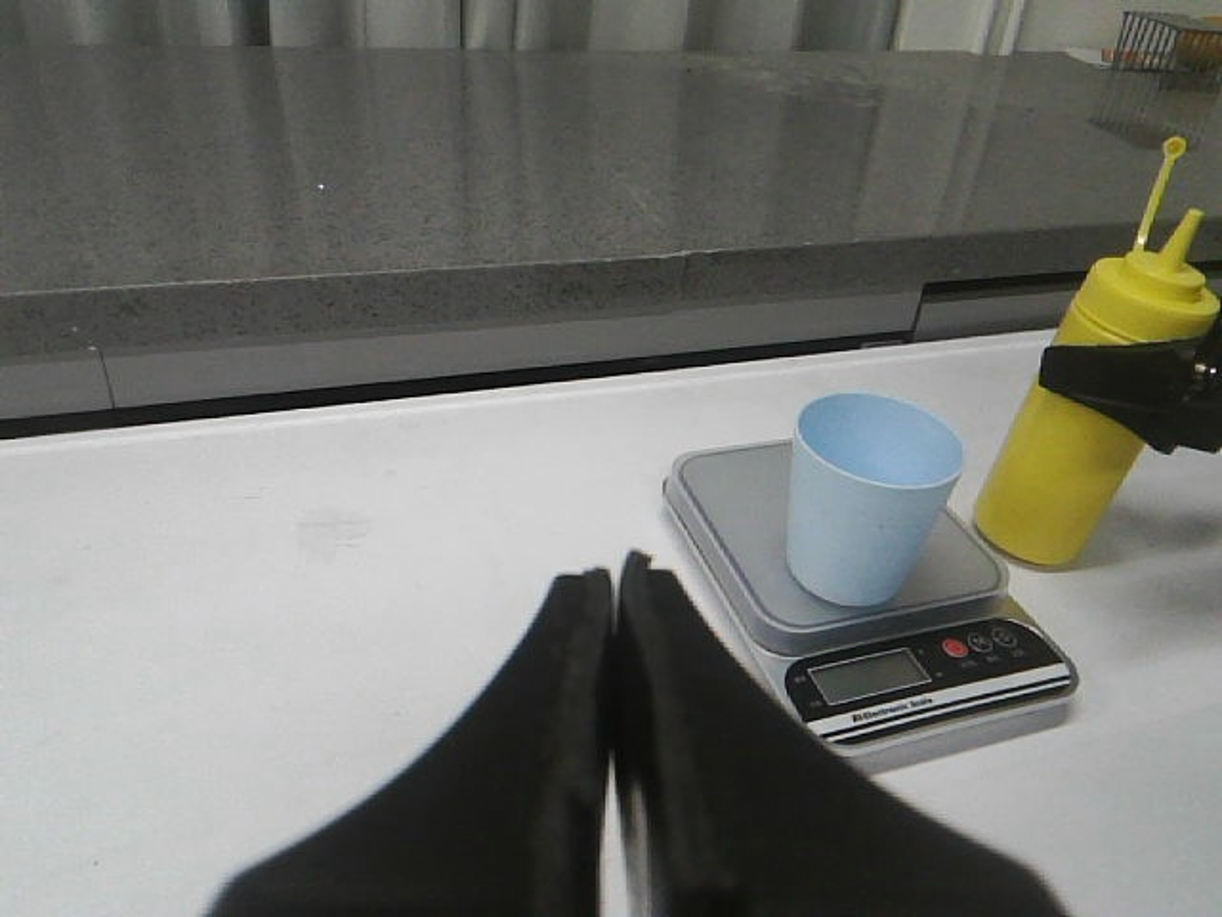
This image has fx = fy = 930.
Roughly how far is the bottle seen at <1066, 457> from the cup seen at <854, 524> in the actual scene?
approx. 160 millimetres
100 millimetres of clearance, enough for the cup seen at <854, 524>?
yes
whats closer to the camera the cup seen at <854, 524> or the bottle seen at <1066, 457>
the cup
